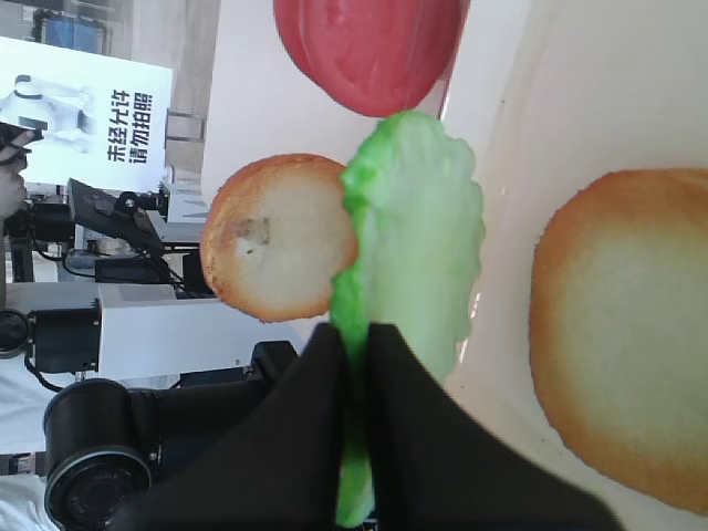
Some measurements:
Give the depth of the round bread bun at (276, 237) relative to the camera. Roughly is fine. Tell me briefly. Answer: The camera is 27cm from the round bread bun at (276, 237).
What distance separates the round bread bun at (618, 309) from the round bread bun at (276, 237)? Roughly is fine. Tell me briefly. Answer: Best guess: 16cm.
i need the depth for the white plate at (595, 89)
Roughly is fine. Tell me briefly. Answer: Roughly 19cm.
